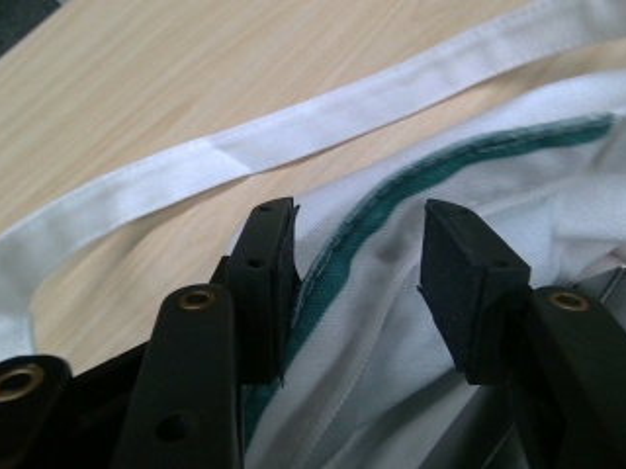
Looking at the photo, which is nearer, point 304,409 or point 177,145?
point 304,409

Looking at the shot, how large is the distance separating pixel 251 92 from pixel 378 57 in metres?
0.067

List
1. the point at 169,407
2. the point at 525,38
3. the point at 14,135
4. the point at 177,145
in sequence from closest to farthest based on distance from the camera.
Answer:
the point at 169,407
the point at 525,38
the point at 177,145
the point at 14,135

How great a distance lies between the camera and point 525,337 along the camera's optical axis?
70mm

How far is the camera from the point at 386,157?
19.3 cm

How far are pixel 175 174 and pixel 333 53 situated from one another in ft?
0.329

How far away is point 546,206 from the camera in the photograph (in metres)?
0.114

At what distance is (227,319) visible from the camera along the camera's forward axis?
0.070 meters

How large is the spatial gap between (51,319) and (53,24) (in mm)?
177

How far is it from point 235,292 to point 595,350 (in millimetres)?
60

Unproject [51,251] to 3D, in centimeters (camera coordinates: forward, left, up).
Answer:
(19.5, 11.7, -0.7)

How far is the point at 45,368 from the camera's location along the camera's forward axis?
0.063m

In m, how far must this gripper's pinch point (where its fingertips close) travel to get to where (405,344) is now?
0.040

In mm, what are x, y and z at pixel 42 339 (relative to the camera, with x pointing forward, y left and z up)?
(203, 126, -49)

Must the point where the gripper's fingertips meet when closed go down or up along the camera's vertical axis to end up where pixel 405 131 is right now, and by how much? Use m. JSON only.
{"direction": "up", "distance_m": 0.050}

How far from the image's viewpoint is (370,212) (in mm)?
89

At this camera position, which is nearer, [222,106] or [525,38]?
[525,38]

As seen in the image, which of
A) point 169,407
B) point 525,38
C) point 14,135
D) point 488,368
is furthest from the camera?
point 14,135

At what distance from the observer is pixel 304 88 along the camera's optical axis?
0.704 ft

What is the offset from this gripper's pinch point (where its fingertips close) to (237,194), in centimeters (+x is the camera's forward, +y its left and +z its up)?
(9.3, 5.1, 2.1)

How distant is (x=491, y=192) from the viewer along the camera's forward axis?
10.5cm

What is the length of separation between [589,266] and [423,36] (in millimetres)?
140

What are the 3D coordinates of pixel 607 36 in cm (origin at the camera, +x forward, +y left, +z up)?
(17.8, -12.8, 8.7)

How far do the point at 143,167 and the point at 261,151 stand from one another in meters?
0.054

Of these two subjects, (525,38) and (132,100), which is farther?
(132,100)

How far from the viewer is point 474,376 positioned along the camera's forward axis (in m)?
0.080

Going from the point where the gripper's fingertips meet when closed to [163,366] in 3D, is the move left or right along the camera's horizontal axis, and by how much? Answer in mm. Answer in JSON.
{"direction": "left", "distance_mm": 36}
